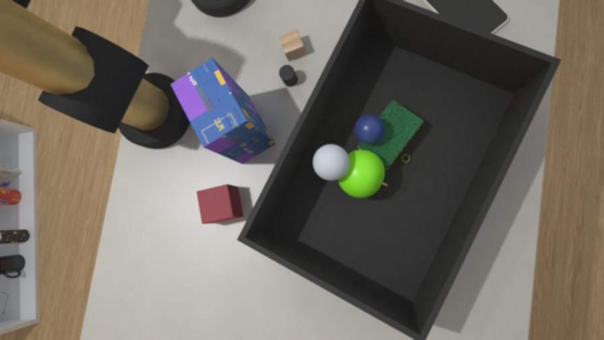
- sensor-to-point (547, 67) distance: 46.8 cm.
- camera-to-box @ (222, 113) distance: 47.5 cm.
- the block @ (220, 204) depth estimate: 57.3 cm.
